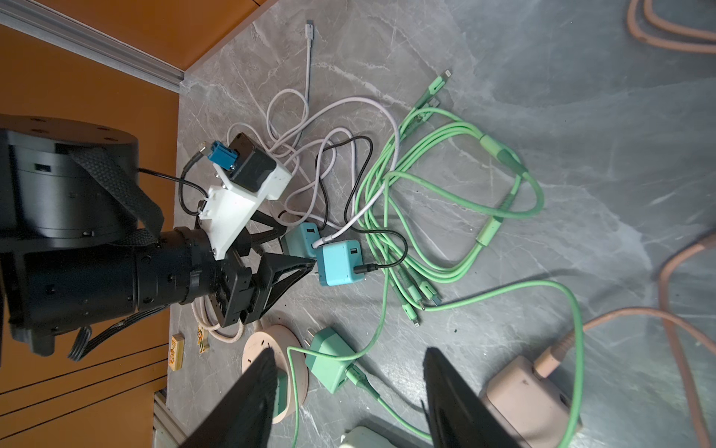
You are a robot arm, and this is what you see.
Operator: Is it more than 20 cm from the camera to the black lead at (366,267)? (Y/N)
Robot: Y
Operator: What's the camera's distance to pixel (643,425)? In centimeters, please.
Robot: 14.9 cm
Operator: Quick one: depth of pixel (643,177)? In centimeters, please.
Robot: 15.4 cm
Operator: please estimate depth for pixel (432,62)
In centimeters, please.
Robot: 23.6 cm
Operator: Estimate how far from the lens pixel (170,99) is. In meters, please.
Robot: 0.635 m
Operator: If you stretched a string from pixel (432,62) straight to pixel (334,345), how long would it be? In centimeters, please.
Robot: 27.9 cm
